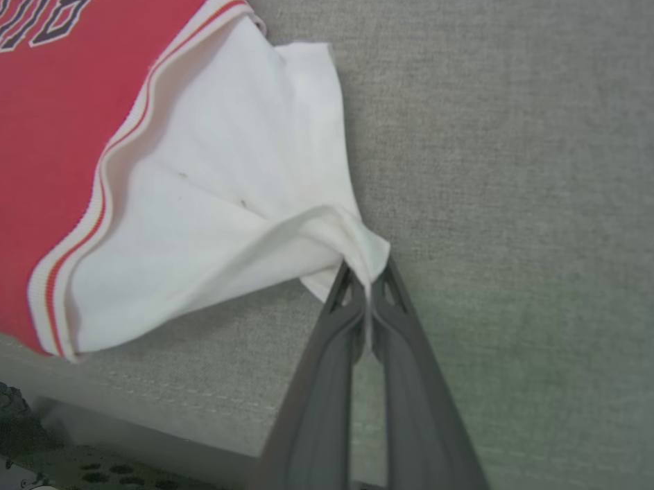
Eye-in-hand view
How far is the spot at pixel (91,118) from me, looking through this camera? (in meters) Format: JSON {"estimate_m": 0.194}
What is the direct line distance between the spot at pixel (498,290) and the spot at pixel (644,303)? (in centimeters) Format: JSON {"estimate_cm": 5.3}
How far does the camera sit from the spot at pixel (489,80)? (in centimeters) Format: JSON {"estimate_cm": 13.2}
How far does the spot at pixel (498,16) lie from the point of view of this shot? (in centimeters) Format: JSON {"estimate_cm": 13.0}
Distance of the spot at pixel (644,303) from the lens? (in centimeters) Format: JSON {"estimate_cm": 10.9}
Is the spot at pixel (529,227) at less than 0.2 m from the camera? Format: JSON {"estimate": true}
